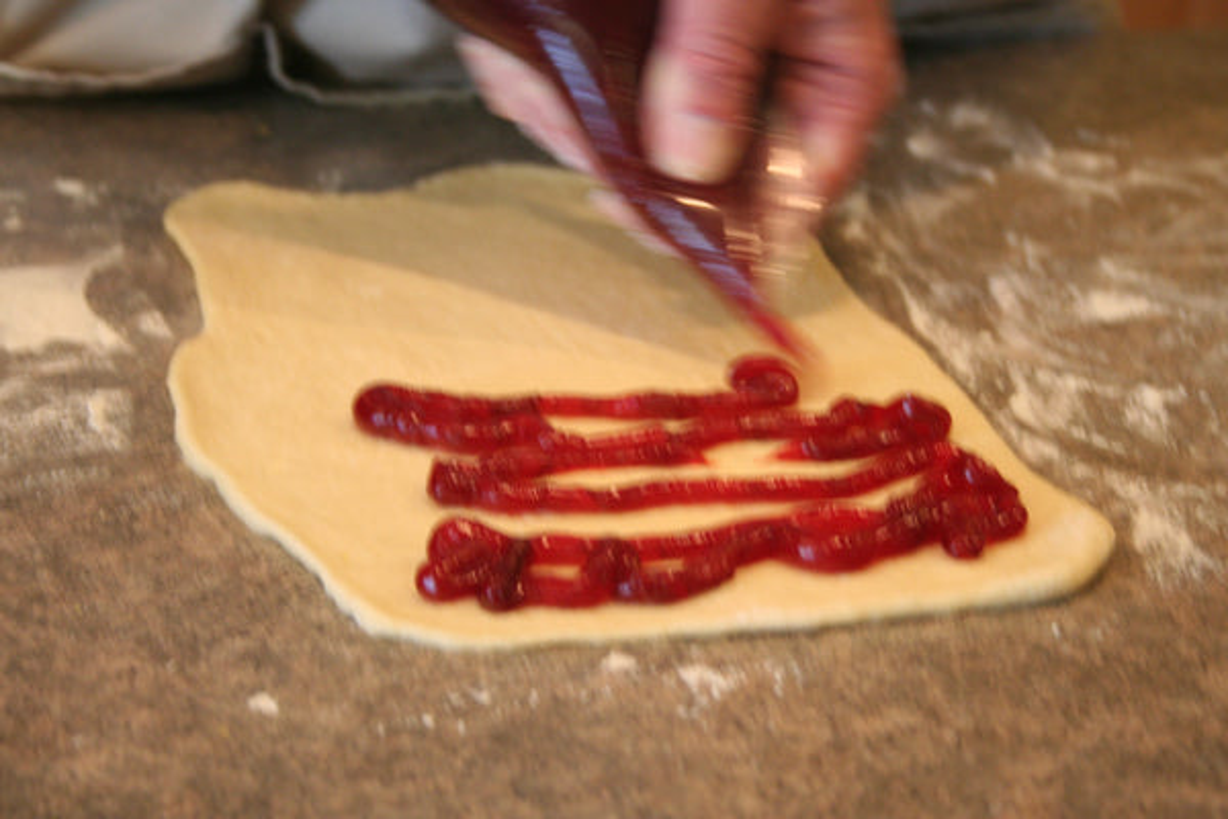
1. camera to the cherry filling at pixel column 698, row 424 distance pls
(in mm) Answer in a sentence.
Seen from the camera, the cherry filling at pixel column 698, row 424 lies at a depth of 464 mm.
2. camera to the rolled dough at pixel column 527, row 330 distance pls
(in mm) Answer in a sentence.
Seen from the camera, the rolled dough at pixel column 527, row 330 lies at a depth of 507 mm.
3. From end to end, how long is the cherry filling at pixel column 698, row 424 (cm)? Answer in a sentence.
The length of the cherry filling at pixel column 698, row 424 is about 15.1 cm.
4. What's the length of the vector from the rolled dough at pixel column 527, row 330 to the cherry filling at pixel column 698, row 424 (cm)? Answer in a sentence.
The rolled dough at pixel column 527, row 330 and the cherry filling at pixel column 698, row 424 sit about 6.6 cm from each other.
